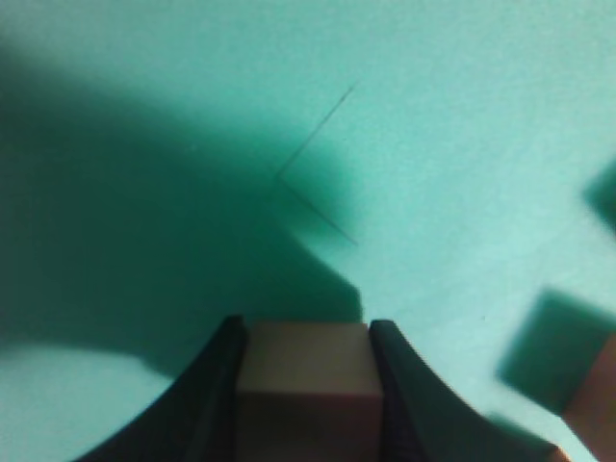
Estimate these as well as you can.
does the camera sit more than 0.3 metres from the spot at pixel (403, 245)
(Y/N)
N
